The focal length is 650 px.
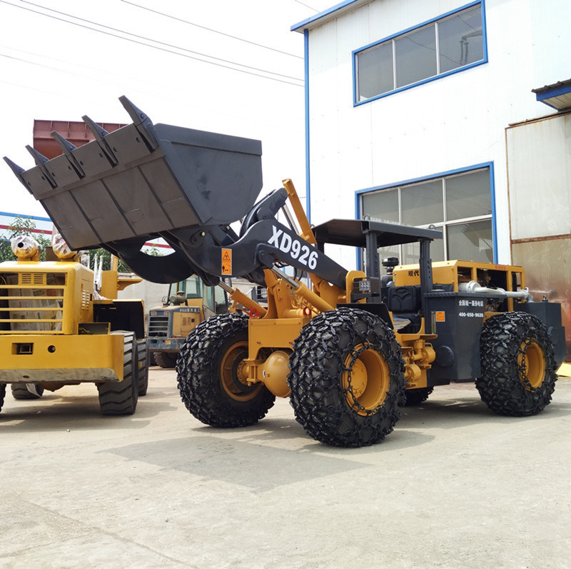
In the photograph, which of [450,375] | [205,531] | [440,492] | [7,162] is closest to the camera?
[205,531]

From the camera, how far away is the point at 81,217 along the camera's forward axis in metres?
6.27

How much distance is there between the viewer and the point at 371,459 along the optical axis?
559cm

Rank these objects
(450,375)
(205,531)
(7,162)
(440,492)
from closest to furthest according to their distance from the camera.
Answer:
(205,531) → (440,492) → (7,162) → (450,375)

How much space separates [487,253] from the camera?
48.3ft

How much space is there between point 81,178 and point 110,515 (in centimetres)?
323

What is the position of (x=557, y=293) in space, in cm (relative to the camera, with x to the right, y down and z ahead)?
(550, 17, 1317)

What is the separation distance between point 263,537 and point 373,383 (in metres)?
3.15

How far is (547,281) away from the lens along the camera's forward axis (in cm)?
1336

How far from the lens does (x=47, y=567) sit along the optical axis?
318 cm

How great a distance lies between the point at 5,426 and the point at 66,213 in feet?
10.3

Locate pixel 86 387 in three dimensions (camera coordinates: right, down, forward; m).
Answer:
(-4.03, 2.08, 13.17)

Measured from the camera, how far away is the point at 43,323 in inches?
329

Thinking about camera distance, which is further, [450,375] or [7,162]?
[450,375]

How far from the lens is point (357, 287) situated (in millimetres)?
7352

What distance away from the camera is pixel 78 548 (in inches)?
135

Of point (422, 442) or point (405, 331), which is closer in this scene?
point (422, 442)

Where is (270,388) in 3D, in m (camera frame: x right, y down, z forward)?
(-0.16, 1.09, 6.82)

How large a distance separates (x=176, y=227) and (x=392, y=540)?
125 inches

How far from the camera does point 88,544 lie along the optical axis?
138 inches

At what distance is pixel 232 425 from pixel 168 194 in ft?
10.0

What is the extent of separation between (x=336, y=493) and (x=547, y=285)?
10.3 meters

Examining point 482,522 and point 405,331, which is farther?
point 405,331
